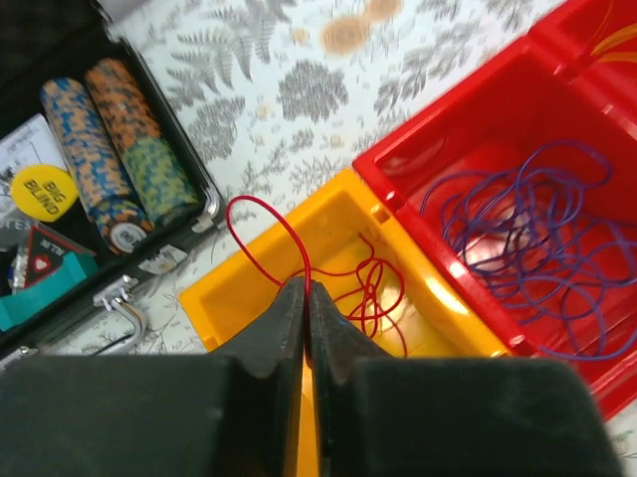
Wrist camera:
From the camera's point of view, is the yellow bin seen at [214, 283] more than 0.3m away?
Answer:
Nope
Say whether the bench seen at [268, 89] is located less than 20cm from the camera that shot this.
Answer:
Nope
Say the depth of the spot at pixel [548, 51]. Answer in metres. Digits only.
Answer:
0.202
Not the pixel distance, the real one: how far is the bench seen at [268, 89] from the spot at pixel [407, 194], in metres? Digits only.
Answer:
0.156
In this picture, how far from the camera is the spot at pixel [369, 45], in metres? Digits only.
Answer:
0.322
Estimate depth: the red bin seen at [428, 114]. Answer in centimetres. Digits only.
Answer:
20.8
